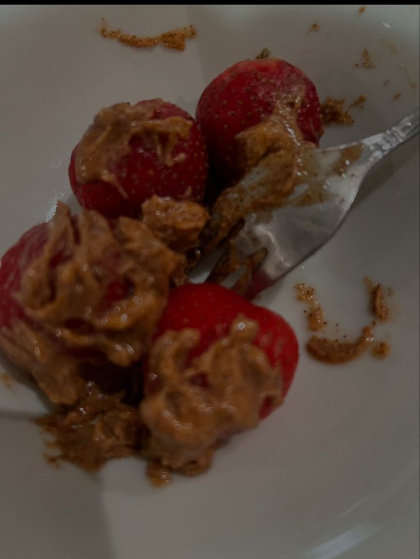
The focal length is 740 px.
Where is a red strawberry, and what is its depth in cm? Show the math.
Position in the image: (219, 320)
Endpoints: (168, 302), (298, 353)
Apparent size = sqrt((298 - 168)^2 + (353 - 302)^2) = 140 px
True size: about 3.0 cm
Depth = focal length * true size / apparent size = 740 * 3.0 / 140 = 15.9 cm
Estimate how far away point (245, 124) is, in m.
0.173
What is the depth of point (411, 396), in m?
0.174
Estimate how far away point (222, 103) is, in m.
0.174
